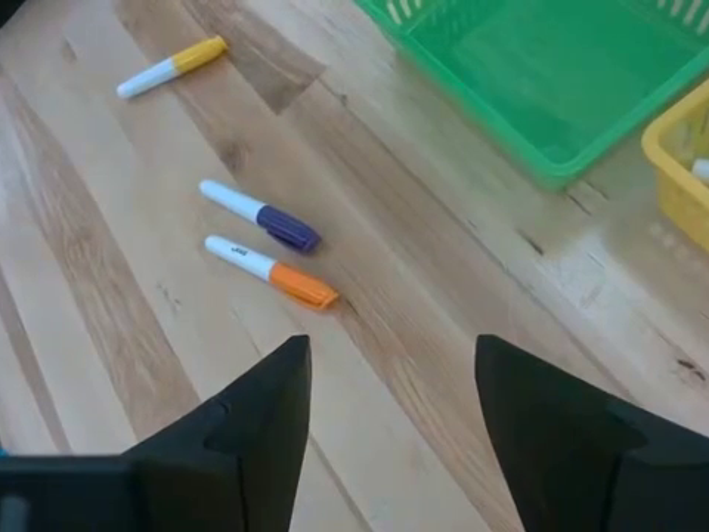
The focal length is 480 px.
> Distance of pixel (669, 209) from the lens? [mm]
~188 mm
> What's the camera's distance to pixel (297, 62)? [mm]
~289 mm
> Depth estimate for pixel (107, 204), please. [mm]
~318 mm
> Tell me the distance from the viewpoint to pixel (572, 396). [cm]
~7 cm
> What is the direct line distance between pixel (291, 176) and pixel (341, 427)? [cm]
~14 cm
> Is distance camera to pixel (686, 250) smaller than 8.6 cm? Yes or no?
no
